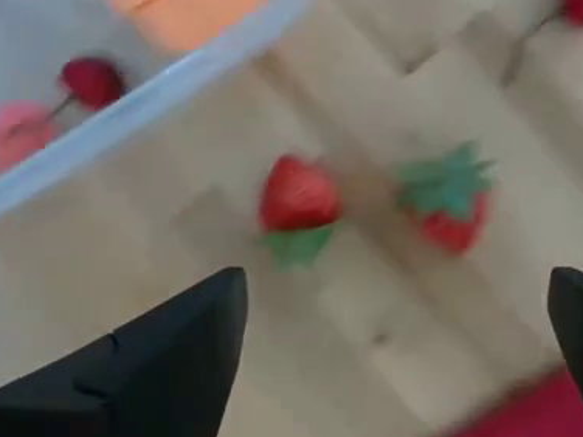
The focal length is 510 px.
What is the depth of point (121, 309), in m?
0.212
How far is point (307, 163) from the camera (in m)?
0.205
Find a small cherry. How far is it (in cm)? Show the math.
Location: (92, 78)
Edges: (85, 56), (89, 110)
Size in the image = sqrt((89 - 85)^2 + (110 - 56)^2) = 54 px
Physical size: about 2.1 cm
Distance = focal length * physical size / size in the image = 510 * 2.1 / 54 = 19.8 cm
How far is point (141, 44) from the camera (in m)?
0.206
